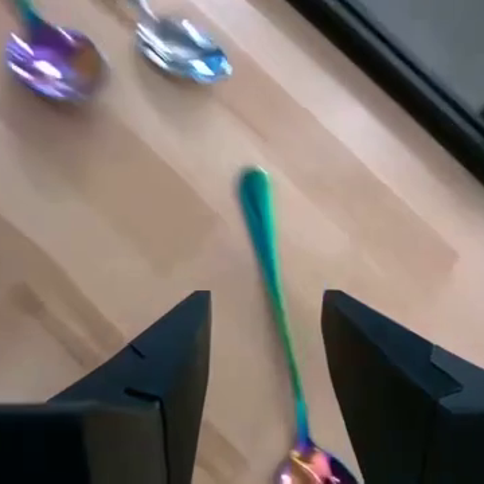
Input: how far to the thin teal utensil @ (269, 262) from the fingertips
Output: ~11.3 centimeters
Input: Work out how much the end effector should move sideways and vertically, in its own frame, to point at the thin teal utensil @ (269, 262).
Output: 0.6 centimeters to the right, 3.3 centimeters down
